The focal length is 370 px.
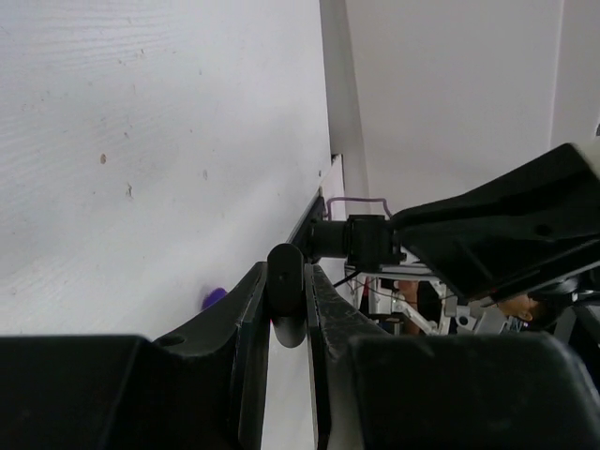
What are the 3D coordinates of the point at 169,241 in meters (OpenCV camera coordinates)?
(-0.099, 0.008, 0.271)

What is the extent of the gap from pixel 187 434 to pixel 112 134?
8.22 inches

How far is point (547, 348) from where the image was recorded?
0.114 ft

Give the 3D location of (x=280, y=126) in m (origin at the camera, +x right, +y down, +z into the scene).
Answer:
(-0.029, -0.136, 0.480)

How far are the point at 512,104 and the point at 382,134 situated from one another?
276 mm

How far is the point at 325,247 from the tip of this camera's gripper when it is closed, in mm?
441

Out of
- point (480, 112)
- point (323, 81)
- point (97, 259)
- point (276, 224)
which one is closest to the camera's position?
point (97, 259)

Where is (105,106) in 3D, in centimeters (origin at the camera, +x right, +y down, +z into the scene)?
(-11.3, -7.1, 20.9)

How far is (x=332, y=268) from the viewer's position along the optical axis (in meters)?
0.783

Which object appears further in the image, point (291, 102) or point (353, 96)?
point (353, 96)

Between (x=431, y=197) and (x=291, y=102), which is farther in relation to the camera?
(x=431, y=197)

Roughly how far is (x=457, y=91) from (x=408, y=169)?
19.3 cm

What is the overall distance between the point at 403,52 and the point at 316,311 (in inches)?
30.44

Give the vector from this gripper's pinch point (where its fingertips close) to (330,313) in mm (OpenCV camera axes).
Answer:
(13, 4, -58)

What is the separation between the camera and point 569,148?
0.215 meters

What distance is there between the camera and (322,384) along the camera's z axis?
0.170 ft

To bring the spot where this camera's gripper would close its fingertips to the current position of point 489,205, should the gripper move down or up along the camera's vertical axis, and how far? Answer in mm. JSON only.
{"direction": "up", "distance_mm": 30}

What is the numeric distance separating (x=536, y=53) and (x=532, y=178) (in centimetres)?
68.8

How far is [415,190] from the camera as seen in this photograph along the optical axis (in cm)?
89.0

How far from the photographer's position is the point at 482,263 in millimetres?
207

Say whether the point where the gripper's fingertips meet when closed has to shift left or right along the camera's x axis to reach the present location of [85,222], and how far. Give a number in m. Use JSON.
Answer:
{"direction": "left", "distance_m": 0.113}

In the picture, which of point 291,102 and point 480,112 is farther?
point 480,112

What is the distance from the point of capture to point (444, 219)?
0.679ft

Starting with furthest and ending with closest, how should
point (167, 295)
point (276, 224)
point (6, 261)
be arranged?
point (276, 224), point (167, 295), point (6, 261)

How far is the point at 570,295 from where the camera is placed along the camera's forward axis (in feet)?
0.995

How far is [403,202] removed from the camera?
0.908 meters

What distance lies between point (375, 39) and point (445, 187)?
371mm
